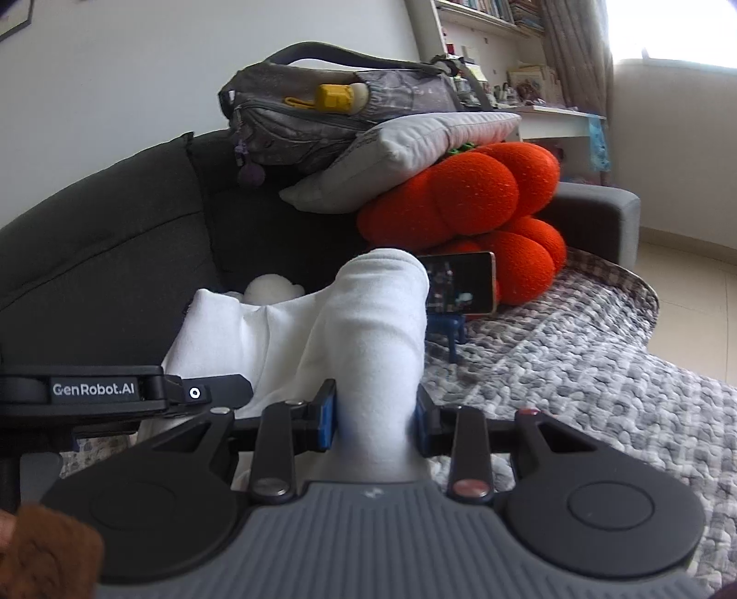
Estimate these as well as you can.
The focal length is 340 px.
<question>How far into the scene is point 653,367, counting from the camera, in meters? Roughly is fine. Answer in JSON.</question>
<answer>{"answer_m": 0.30}</answer>
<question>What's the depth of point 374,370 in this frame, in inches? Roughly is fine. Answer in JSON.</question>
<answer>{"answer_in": 5}</answer>
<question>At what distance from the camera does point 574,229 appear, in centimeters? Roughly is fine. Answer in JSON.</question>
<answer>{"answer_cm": 57}</answer>
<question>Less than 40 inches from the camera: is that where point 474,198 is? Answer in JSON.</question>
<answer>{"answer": true}</answer>
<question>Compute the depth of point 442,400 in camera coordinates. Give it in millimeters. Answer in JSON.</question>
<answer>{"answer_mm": 362}</answer>
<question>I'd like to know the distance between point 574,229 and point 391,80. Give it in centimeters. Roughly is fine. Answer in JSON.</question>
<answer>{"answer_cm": 44}</answer>
